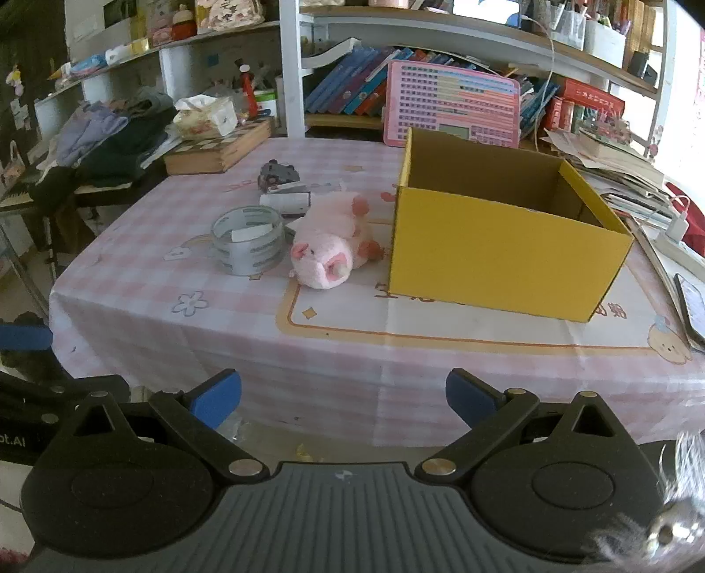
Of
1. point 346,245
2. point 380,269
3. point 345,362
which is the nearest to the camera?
point 345,362

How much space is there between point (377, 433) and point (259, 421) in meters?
0.162

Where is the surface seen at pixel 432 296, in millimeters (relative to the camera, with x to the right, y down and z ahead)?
(93, 4, 325)

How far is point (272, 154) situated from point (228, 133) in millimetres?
118

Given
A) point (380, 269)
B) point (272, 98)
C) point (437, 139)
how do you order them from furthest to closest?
point (272, 98), point (437, 139), point (380, 269)

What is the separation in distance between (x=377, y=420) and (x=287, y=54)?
2.438 feet

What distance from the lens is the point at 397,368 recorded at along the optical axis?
276mm

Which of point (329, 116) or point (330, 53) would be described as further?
point (329, 116)

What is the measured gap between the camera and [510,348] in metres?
0.278

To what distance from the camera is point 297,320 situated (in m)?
0.308

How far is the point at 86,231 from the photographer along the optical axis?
25.40 inches

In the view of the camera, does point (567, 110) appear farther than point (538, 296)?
Yes

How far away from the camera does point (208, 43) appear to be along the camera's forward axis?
0.809 m

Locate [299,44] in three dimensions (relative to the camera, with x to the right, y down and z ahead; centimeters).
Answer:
(-9.2, -56.6, 58.8)

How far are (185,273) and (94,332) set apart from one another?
0.186 m

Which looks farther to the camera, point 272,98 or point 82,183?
point 272,98

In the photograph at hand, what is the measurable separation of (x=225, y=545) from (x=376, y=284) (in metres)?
0.317

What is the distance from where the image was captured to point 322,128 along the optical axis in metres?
0.787

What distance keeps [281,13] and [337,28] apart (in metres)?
0.289

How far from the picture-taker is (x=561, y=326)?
0.295 meters

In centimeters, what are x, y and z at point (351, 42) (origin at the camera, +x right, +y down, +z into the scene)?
(2.6, -57.9, 60.1)

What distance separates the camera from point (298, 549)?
0.121 ft

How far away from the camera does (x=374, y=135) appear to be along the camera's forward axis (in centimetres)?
76.0
